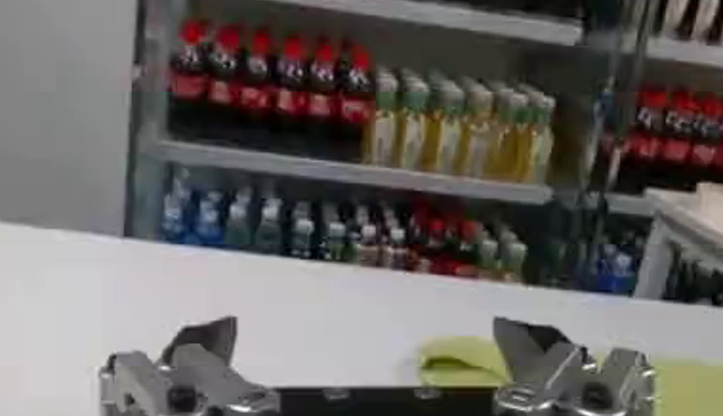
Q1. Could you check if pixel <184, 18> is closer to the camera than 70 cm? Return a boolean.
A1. False

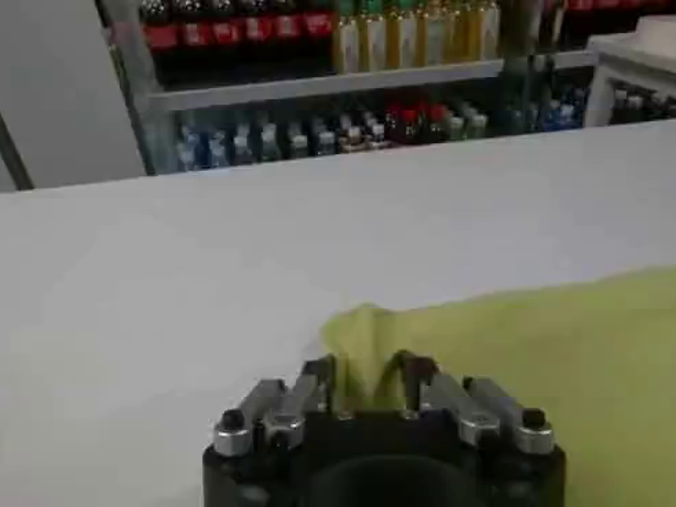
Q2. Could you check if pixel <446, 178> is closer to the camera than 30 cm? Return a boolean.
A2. False

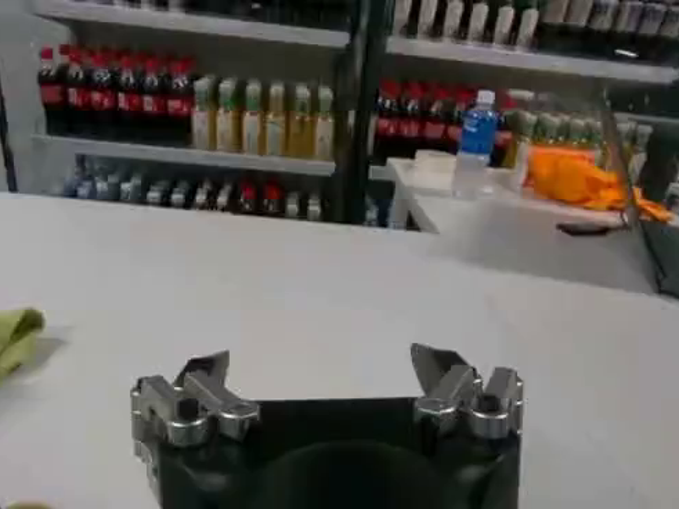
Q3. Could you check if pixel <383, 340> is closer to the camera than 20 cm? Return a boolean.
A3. False

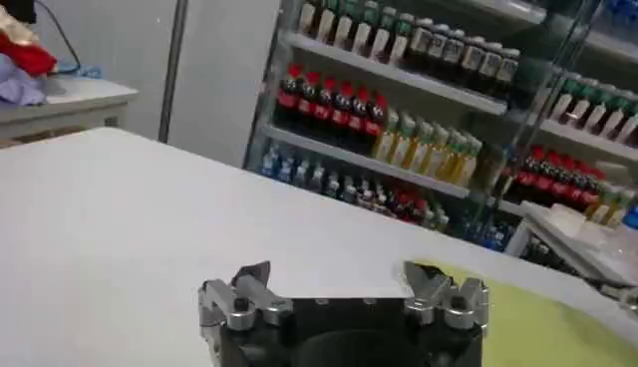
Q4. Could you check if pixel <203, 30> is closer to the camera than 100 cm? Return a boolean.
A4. False

